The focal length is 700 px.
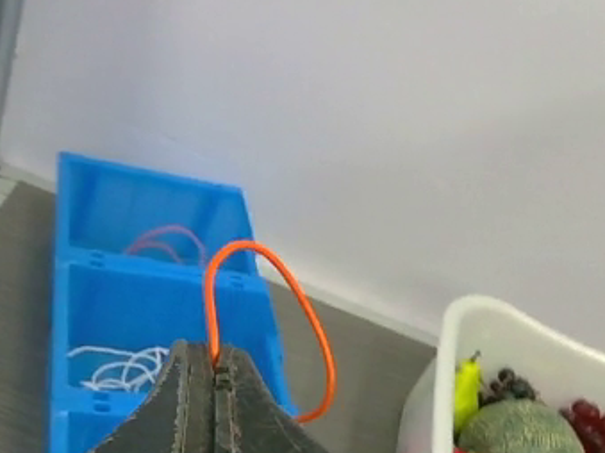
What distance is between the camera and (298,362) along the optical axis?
0.779 meters

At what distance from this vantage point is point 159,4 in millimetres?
726

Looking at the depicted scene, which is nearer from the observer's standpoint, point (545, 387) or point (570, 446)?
point (570, 446)

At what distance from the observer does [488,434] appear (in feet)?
2.249

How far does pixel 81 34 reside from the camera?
749 millimetres

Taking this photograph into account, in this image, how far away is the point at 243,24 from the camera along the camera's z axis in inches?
28.79

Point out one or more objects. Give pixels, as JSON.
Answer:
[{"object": "orange cable", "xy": [209, 298]}]

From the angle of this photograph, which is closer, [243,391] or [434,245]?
[243,391]

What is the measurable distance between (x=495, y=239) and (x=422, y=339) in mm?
161

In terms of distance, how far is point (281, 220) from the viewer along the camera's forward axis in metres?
0.865

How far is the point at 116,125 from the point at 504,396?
0.529 m

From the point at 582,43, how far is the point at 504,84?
7.8 centimetres

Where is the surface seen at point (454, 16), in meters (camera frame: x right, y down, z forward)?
(0.145, -0.202, 0.714)

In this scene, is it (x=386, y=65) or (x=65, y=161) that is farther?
(x=386, y=65)

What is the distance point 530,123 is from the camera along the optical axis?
2.525 feet

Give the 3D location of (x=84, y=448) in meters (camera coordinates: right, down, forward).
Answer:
(-0.161, 0.164, 0.494)

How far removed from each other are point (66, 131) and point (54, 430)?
1.471 ft

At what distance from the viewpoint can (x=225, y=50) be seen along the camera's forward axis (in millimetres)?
748
